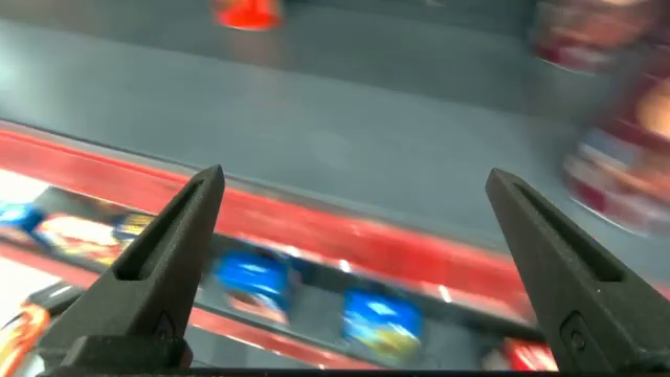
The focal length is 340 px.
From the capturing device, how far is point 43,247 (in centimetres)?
64.8

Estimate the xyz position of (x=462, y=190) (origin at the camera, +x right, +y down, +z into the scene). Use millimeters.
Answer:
(97, 2, 256)

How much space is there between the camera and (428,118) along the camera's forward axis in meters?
0.304

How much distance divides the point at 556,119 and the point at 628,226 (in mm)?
113

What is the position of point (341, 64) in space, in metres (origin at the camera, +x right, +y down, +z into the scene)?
(0.010, -0.126, 0.353)

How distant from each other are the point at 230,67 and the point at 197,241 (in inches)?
11.44

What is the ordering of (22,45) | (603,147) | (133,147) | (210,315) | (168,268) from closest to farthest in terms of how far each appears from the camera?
(168,268), (603,147), (133,147), (22,45), (210,315)

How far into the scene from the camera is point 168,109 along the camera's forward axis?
305 mm

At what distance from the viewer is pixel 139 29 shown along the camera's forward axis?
38.4 centimetres

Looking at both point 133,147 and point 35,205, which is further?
point 35,205

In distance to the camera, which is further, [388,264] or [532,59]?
[532,59]

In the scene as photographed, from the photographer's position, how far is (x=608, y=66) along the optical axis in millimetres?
356

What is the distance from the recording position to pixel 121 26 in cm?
38.8

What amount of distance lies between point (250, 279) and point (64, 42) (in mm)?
356

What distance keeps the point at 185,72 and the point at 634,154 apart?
36.5cm

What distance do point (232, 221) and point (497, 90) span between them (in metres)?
0.273

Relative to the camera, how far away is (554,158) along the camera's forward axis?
10.88 inches

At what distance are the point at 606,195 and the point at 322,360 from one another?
1.531 feet

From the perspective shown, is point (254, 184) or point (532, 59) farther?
point (532, 59)

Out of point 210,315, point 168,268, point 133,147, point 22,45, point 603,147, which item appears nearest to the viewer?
point 168,268

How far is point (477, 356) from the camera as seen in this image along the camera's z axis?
0.529 metres

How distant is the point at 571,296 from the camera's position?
79 millimetres

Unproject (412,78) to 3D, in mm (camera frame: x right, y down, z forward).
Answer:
(80, -109, 341)
